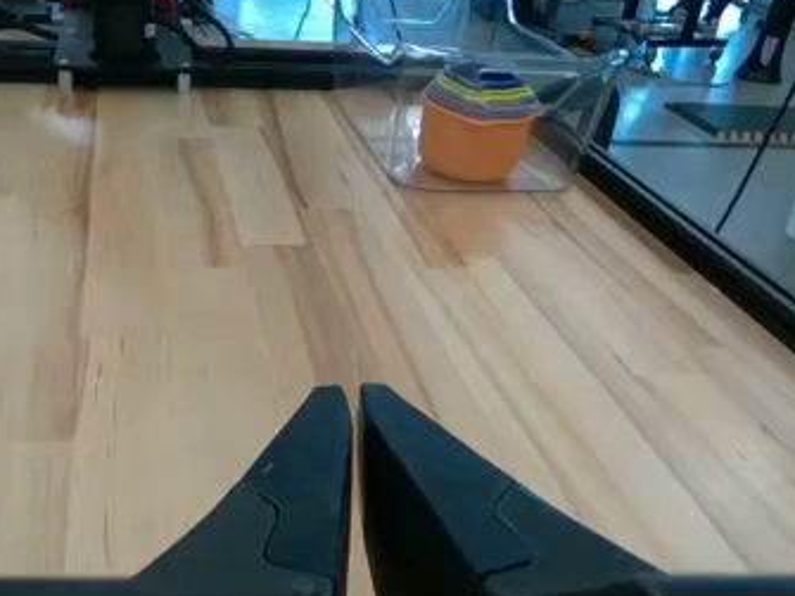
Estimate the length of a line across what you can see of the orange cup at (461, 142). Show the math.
Physical size ≈ 7.7 cm
Edges: (421, 137), (525, 151)
Apparent size = √((525 - 421)² + (151 - 137)²) = 105 px
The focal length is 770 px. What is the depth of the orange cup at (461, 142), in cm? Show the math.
Distance from the camera = focal length × physical size / apparent size = 770 × 7.7 / 105 = 56.5 cm
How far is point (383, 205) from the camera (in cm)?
55.2
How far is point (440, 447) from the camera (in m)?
0.084
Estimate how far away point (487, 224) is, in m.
0.540
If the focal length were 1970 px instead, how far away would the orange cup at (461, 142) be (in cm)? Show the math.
Distance from the camera = focal length × physical size / apparent size = 1970 × 7.7 / 105 = 144.5 cm
